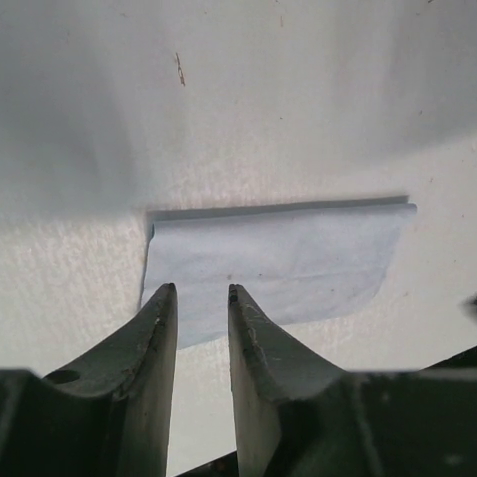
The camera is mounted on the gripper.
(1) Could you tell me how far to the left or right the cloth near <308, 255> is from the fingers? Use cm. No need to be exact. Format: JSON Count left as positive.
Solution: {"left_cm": -5}
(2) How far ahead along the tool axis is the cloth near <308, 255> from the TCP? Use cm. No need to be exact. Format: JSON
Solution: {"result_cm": 5}
